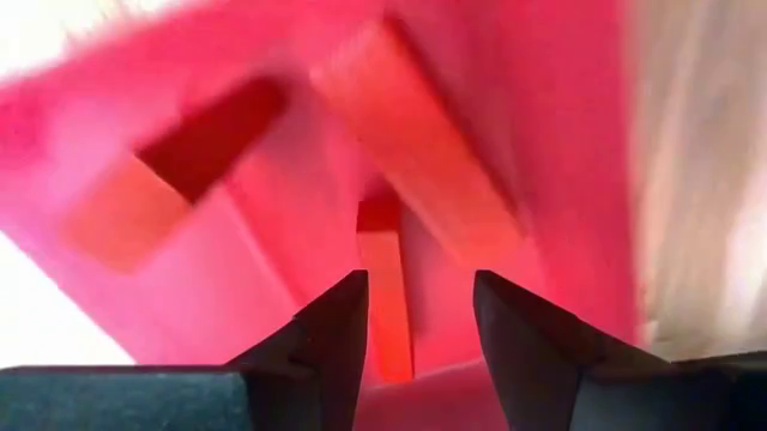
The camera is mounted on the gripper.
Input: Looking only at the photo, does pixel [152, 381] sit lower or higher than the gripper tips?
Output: lower
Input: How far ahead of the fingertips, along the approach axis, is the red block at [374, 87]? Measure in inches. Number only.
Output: 0.9
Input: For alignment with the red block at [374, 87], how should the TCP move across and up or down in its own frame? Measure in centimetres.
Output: 1.4 to the left; 5.3 up
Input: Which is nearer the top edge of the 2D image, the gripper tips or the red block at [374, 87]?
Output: the red block at [374, 87]
